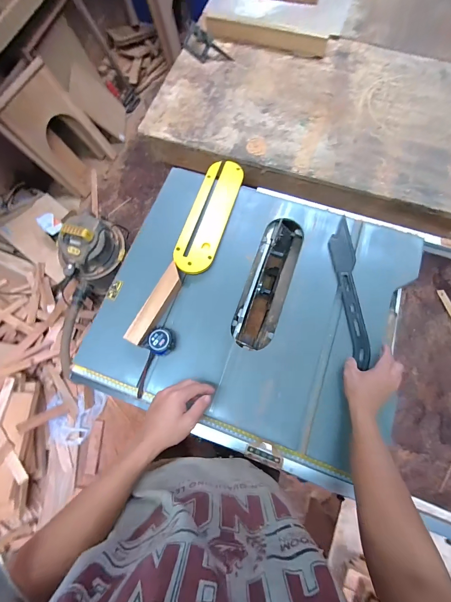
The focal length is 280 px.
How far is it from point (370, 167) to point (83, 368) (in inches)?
36.37

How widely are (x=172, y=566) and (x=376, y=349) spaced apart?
1.761ft

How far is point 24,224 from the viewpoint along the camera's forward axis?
1678 millimetres

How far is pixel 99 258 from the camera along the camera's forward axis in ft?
4.228

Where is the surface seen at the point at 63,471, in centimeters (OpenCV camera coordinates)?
(-79.8, 83.9, 139.7)

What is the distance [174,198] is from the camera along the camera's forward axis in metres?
0.745

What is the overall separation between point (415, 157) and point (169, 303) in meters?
0.808

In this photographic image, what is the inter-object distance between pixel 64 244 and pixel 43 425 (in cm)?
88.8

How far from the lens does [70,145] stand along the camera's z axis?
1.828m

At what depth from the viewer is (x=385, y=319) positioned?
2.109ft

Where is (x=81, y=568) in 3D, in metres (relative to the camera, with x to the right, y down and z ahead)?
(-0.130, 0.242, 0.256)

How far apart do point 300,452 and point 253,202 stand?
0.603 metres

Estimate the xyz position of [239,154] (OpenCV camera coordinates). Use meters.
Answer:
(0.041, -0.431, 0.834)

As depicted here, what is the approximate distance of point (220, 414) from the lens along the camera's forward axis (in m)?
0.596

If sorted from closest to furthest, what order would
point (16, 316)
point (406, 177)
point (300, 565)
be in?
point (300, 565) < point (406, 177) < point (16, 316)

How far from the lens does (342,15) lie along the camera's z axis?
103.2 cm

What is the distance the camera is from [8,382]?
4.322 ft

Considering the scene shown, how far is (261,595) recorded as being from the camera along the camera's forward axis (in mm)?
241

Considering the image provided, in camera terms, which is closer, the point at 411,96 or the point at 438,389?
the point at 411,96

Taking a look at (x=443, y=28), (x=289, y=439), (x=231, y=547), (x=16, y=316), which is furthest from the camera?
(x=16, y=316)

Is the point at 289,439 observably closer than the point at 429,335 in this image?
Yes

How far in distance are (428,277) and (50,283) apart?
2.228 m
